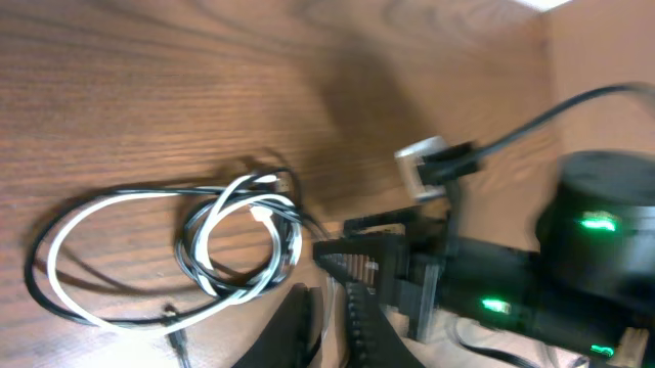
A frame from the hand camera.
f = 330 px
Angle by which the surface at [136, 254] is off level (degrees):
0°
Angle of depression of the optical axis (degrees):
53°
